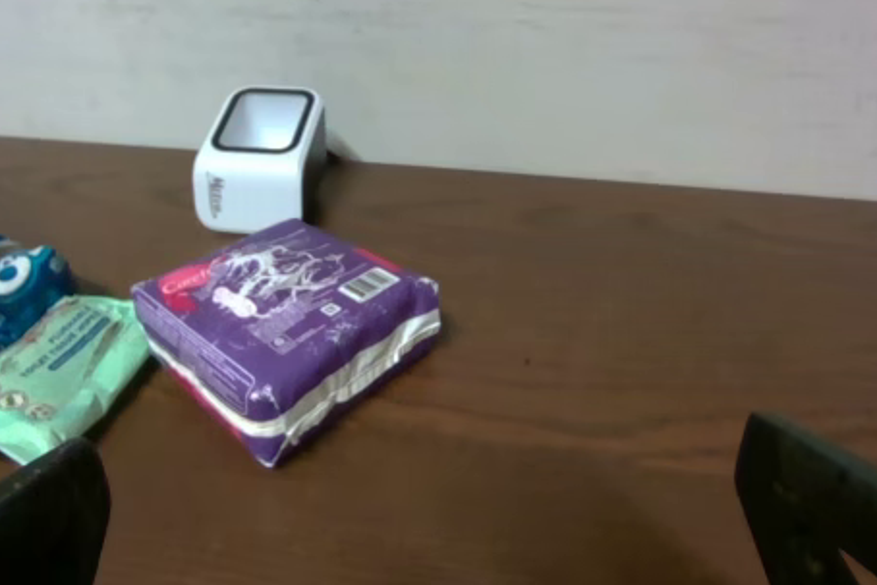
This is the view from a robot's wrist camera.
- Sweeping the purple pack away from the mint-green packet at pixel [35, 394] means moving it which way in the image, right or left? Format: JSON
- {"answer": "right"}
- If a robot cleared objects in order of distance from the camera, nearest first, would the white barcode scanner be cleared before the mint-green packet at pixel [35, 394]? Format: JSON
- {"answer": "no"}
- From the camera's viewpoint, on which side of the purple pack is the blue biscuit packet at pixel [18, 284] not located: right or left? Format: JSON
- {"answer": "right"}
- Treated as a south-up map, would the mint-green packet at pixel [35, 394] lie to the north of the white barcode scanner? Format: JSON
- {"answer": "yes"}
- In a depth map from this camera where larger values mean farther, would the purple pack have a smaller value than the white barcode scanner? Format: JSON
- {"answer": "yes"}
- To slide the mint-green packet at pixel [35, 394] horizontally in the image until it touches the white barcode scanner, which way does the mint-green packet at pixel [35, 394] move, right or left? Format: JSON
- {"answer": "right"}
